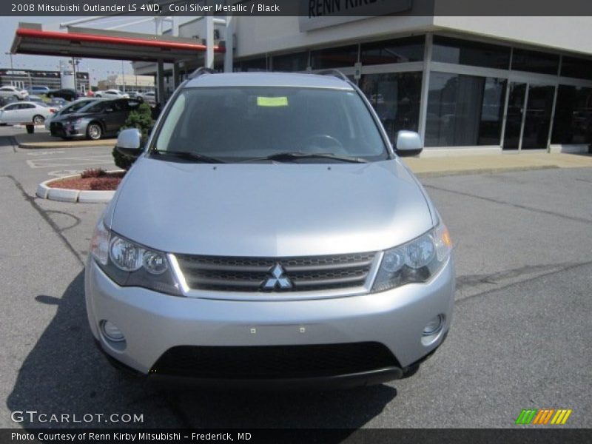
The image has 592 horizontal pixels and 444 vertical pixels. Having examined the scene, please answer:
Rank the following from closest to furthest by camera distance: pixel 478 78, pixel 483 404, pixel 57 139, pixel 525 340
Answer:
pixel 483 404, pixel 525 340, pixel 478 78, pixel 57 139

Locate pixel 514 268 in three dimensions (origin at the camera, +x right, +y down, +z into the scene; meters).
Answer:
(2.35, 0.50, 5.16)

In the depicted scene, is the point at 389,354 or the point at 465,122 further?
the point at 465,122

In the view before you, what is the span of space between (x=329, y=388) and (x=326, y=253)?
0.62m

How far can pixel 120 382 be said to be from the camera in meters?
2.90

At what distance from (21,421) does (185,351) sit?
3.77 ft

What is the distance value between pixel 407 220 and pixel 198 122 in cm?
188

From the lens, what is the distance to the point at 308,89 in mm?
3932

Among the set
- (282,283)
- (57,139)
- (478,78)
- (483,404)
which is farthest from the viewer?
(57,139)

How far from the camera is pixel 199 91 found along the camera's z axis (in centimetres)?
389

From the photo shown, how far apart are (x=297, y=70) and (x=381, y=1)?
263 inches

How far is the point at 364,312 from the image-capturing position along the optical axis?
218 cm

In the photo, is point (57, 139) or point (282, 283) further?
point (57, 139)

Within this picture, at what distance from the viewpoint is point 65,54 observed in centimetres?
2077

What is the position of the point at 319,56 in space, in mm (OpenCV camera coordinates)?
(848, -6020, 17516)

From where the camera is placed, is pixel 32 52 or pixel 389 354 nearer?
pixel 389 354

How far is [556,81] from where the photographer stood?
690 inches

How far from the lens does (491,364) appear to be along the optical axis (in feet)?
10.6

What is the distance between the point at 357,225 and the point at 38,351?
2.38m

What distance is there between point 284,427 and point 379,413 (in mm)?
549

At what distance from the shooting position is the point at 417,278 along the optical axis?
2.40m

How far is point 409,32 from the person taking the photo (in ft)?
42.6

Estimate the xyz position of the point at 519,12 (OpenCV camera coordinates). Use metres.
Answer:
(6.32, -5.93, 13.59)
